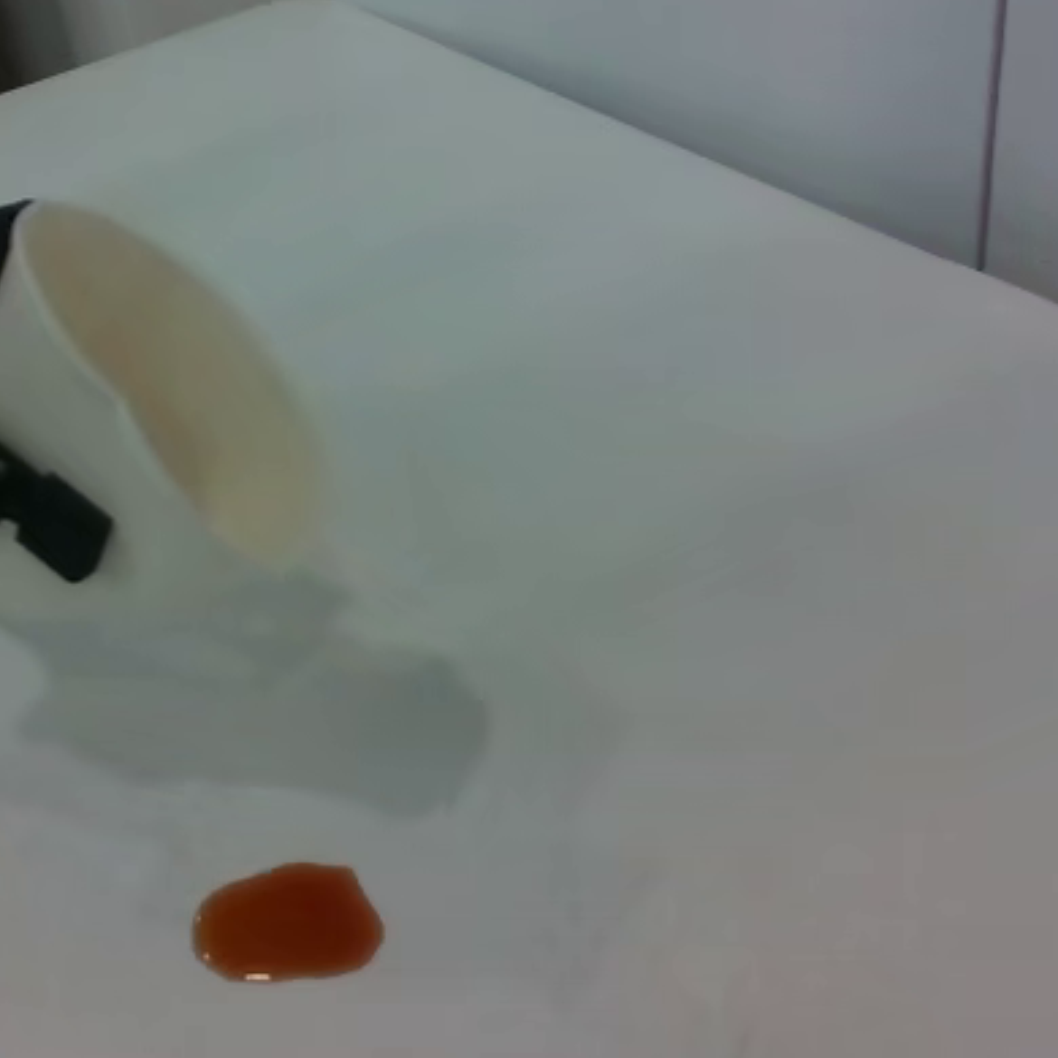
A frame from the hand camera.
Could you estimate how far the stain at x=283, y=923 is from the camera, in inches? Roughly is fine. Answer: 15 in, roughly.
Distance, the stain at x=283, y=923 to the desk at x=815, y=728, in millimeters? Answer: approx 137 mm
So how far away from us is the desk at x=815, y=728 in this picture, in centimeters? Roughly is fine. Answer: Roughly 40 cm.
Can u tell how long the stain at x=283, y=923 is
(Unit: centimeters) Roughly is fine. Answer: around 4 cm
